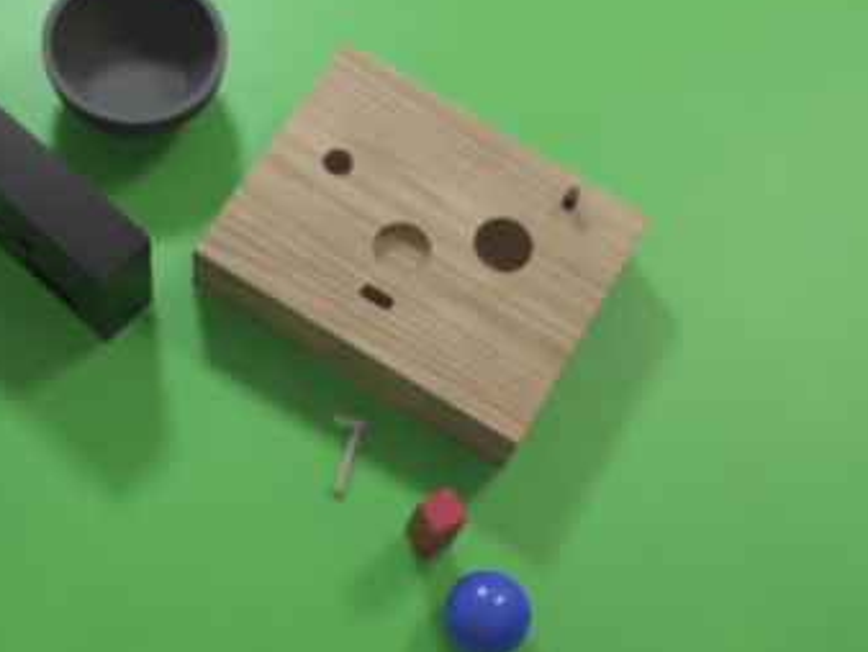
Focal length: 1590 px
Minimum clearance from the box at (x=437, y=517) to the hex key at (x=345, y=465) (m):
0.04
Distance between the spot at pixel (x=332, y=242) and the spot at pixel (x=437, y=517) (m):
0.15
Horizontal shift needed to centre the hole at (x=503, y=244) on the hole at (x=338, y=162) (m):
0.09
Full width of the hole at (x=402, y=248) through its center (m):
0.03
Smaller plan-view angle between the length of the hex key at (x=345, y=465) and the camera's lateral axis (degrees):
74
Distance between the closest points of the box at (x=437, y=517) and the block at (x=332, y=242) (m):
0.04
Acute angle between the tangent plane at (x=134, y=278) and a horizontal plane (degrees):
90
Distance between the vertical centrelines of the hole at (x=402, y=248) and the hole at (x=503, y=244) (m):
0.05
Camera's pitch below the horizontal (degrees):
66
